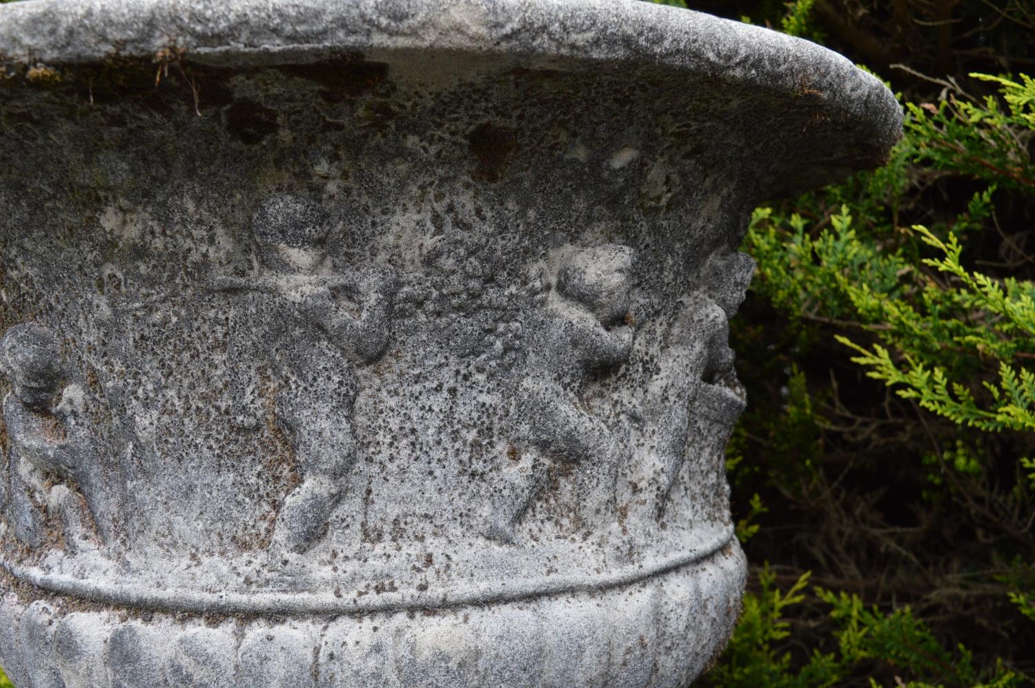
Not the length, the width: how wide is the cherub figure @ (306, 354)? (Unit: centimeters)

Approximately 8.8 cm.

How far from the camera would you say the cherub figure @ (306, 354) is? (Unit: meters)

Its depth is about 0.896 m.

